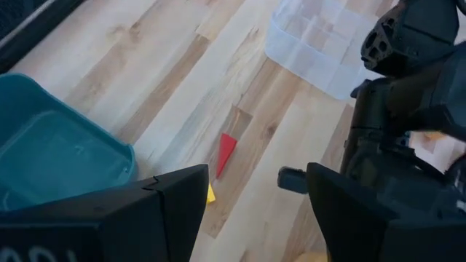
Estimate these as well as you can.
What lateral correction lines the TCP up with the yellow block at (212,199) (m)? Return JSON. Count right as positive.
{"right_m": -0.041}

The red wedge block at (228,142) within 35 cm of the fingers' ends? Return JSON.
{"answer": true}

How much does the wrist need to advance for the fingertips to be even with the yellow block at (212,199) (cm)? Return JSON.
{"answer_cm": 17.4}

